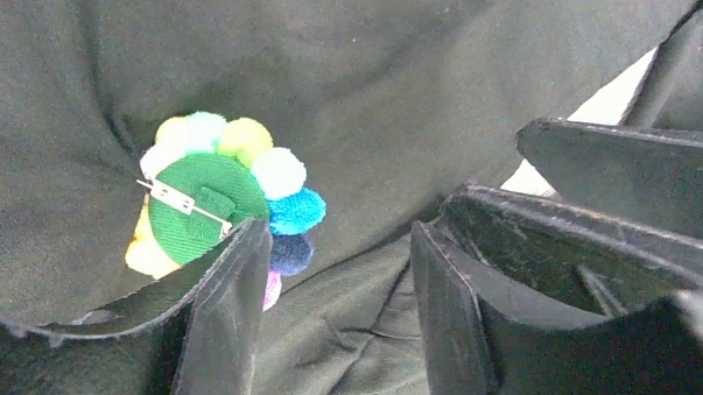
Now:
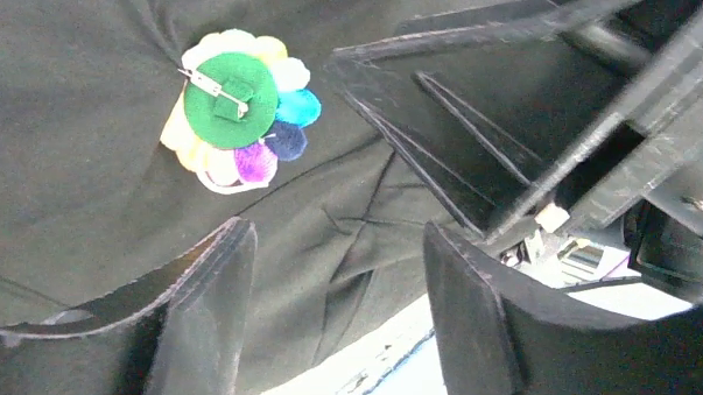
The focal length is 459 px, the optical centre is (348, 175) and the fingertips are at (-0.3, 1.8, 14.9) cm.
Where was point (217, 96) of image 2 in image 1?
[190, 213]
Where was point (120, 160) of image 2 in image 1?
[78, 292]
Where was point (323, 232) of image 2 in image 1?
[321, 346]
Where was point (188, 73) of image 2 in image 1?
[148, 185]
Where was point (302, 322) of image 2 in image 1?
out of view
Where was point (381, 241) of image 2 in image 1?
[389, 361]
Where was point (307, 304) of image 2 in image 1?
out of view
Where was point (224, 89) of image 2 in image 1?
[197, 203]
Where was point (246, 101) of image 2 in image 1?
[228, 218]
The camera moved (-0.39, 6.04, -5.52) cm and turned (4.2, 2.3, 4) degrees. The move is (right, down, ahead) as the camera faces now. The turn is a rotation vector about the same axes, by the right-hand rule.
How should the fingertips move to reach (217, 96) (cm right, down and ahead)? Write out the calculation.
Match in image 1: (190, 213)
Lens distortion: small
Corrected for the turn = (190, 213) rotated by (-4.2, -2.3, -4) degrees = (172, 260)
Parallax in y = 260 − 96 = 164 px
Pixels from centre = 260 − 175 = 85 px
Depth = (focal length × move down − pixels from centre × move ahead) ÷ parallax = (459 × 6.04 − 85 × (-5.52)) ÷ 164 = (2772.36 − (-469.2)) ÷ 164 = 3241.56 ÷ 164 = 19.8 cm
Right of the camera = (x − centre x) × depth ÷ focal length = (217 − 348) × 19.8 ÷ 459 = -5.7 cm
Down from the camera = (y − centre y) × depth ÷ focal length = (96 − 175) × 19.8 ÷ 459 = -3.4 cm
From the fingertips = (right, down, depth) − fingertips = (-5.7, -3.4, 19.8) − (-0.3, 1.8, 14.9) = (-5.4, -5.2, 4.9) cm
Would the fingertips close on that exact spot? no
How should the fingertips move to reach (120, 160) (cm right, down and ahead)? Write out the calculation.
Match in image 1: (78, 292)
Lens distortion: small
Corrected for the turn = (78, 292) rotated by (-4.2, -2.3, -4) degrees = (56, 352)
Parallax in y = 352 − 160 = 192 px
Pixels from centre = 352 − 175 = 177 px
Depth = (focal length × move down − pixels from centre × move ahead) ÷ parallax = (459 × 6.04 − 177 × (-5.52)) ÷ 192 = (2772.36 − (-977.04)) ÷ 192 = 3749.4 ÷ 192 = 19.5 cm
Right of the camera = (x − centre x) × depth ÷ focal length = (120 − 348) × 19.5 ÷ 459 = -9.7 cm
Down from the camera = (y − centre y) × depth ÷ focal length = (160 − 175) × 19.5 ÷ 459 = -0.6 cm
From the fingertips = (right, down, depth) − fingertips = (-9.7, -0.6, 19.5) − (-0.3, 1.8, 14.9) = (-9.4, -2.4, 4.6) cm
Would the fingertips close on that exact spot? no
